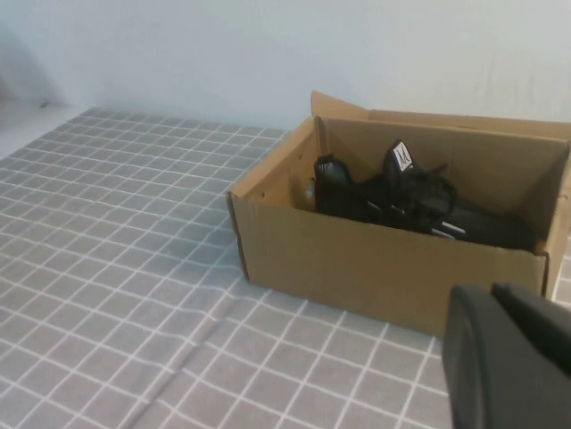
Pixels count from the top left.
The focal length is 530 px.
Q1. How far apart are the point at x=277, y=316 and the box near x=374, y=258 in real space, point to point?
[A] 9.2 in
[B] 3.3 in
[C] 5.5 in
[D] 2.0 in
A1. C

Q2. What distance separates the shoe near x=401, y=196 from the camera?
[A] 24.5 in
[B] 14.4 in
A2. A

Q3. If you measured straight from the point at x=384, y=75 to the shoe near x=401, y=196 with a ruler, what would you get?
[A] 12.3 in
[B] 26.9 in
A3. A

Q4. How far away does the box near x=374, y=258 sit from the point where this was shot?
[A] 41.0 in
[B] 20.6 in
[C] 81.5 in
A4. B

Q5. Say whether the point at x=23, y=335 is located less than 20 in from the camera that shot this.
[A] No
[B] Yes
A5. A

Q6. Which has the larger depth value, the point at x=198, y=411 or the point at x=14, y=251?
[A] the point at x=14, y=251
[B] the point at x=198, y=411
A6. A

